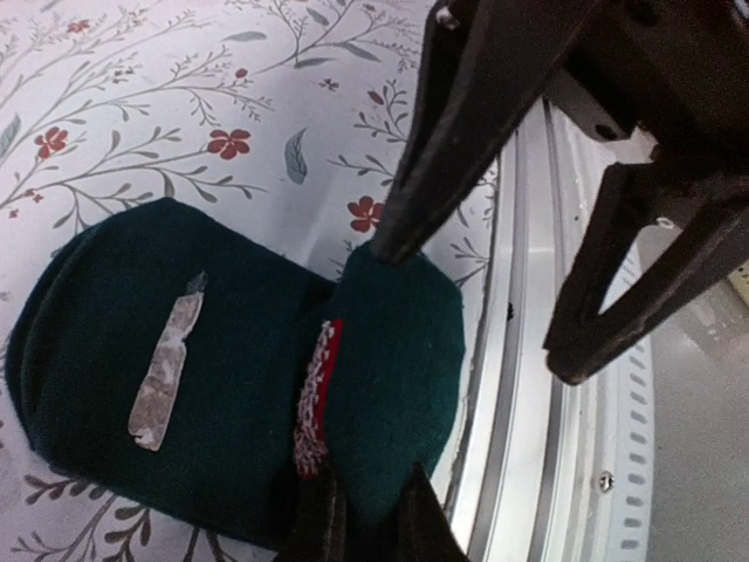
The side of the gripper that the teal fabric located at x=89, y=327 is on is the left.
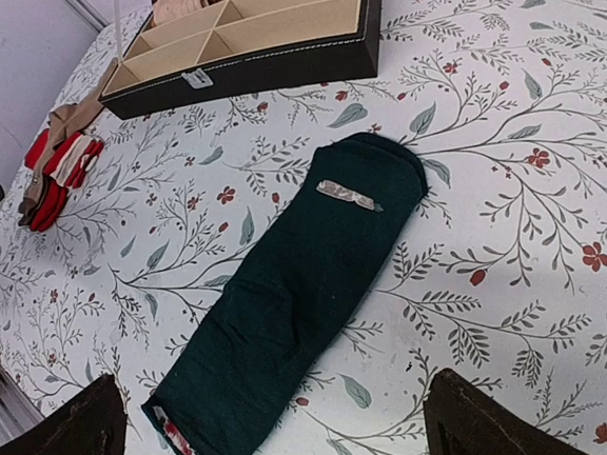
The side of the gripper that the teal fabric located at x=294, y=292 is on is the right.
